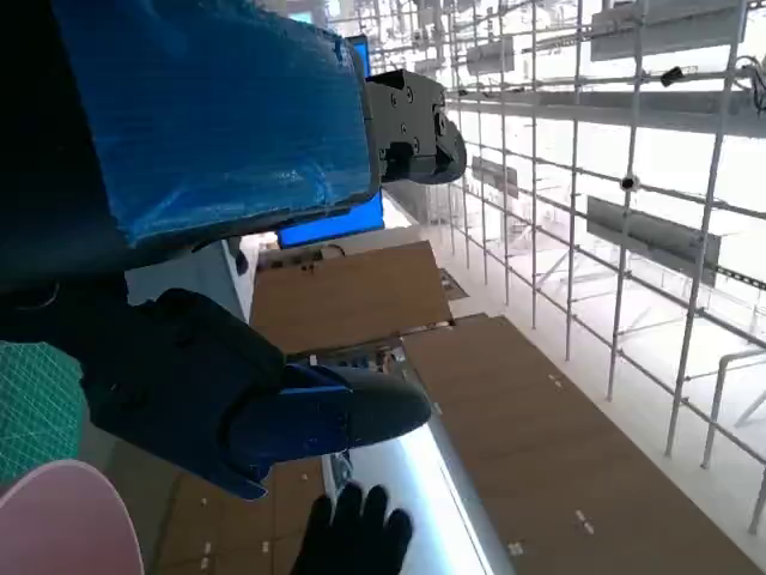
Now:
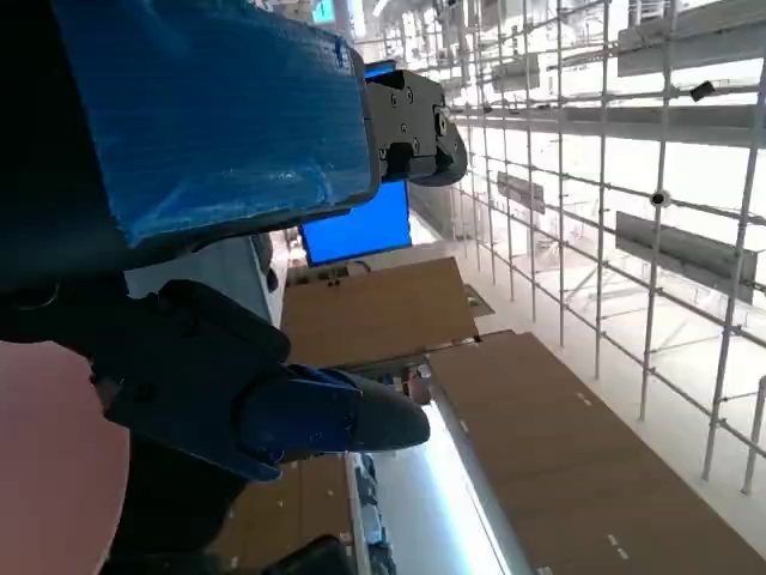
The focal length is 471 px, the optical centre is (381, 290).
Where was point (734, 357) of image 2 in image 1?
[697, 338]
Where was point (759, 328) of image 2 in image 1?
[721, 310]
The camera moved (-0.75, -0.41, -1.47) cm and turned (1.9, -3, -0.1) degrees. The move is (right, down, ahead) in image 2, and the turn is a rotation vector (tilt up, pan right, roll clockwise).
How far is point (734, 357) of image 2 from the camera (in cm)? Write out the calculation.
Same point in image 1: (697, 338)
Lens distortion: small
With the camera's turn undone = (697, 338) rotated by (-1.9, 3, 0.1) degrees = (735, 357)
Shift in x = 735 − 734 = 1 px, too small to triangulate
Depth ≈ 267.8 cm
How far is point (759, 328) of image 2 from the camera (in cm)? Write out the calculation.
Same point in image 1: (721, 310)
Lens distortion: small
With the camera's turn undone = (721, 310) rotated by (-1.9, 3, 0.1) degrees = (761, 327)
Shift in x = 761 − 759 = 2 px, too small to triangulate
Depth ≈ 253.5 cm
